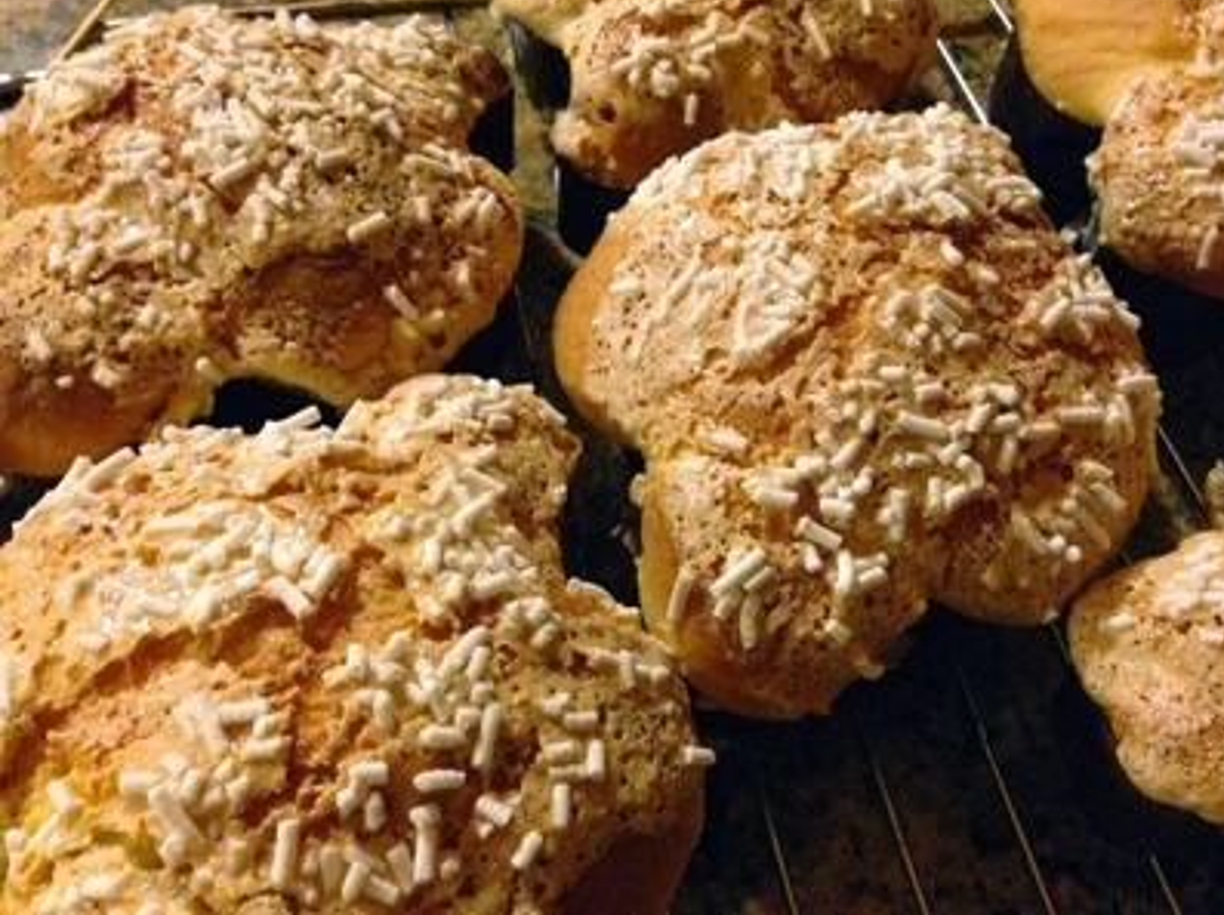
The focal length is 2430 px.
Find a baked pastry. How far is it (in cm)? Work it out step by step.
Pixel: (852, 398)
Edges: (741, 134), (969, 614)
Apparent size = √((969 − 741)² + (614 − 134)²) = 531 px
Physical size ≈ 9.5 cm
Distance = focal length × physical size ÷ apparent size = 2430 × 9.5 ÷ 531 = 43.5 cm
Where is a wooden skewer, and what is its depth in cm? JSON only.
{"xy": [100, 10], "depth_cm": 50.1}
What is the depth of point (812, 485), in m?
0.423
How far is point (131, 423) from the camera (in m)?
0.435
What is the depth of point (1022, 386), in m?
0.440
